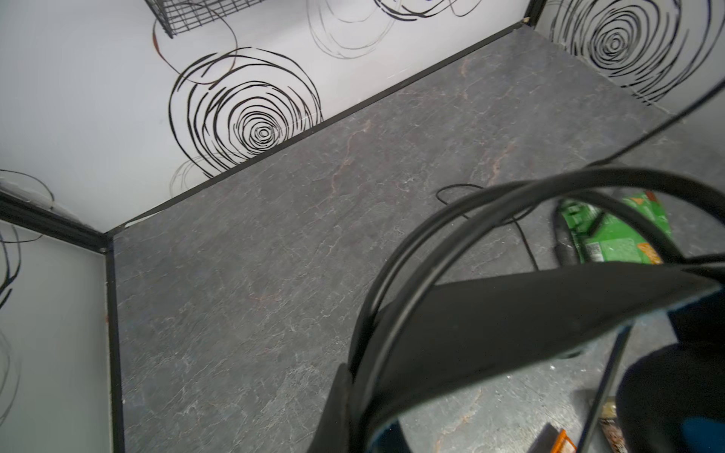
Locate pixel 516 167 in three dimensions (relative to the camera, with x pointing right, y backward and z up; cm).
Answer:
(30.7, -49.5, 11.5)

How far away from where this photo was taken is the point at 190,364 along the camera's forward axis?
425mm

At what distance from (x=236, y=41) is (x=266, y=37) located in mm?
51

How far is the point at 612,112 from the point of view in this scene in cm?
51.7

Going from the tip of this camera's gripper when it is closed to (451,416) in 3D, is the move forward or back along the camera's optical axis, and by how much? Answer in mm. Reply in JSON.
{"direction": "forward", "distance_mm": 259}

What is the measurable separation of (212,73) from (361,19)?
306mm

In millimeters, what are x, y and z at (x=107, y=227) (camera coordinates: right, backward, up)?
(-583, -582, 6)

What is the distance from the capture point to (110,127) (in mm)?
454

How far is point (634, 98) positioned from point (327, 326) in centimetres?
75.0

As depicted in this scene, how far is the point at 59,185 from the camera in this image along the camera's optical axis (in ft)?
1.586

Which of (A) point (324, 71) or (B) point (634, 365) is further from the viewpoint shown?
(A) point (324, 71)

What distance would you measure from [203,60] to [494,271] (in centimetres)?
60.9

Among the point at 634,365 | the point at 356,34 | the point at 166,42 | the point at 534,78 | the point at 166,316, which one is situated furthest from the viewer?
the point at 534,78

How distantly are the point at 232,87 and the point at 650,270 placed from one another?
23.89 inches

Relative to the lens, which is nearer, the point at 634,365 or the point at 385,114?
the point at 634,365

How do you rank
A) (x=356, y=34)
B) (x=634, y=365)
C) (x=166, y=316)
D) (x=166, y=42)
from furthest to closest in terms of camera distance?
(x=356, y=34) > (x=166, y=316) > (x=166, y=42) > (x=634, y=365)

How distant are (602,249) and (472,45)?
55.4 cm

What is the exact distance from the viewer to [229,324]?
44.3cm

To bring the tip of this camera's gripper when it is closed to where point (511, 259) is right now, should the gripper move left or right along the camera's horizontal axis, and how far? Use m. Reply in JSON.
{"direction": "right", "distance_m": 0.257}

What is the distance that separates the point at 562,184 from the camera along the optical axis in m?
0.068

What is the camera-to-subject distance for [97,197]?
1.734ft

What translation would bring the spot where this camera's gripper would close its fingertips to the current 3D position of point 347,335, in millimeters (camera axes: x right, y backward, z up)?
(-19, -318, -108)

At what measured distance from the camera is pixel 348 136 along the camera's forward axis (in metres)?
0.579

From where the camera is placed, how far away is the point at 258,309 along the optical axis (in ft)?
1.468

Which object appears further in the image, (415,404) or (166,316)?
(166,316)

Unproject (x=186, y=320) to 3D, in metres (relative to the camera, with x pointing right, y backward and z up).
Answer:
(-0.313, -0.455, -0.152)

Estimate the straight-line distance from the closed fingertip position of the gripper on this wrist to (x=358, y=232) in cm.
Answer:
39.1
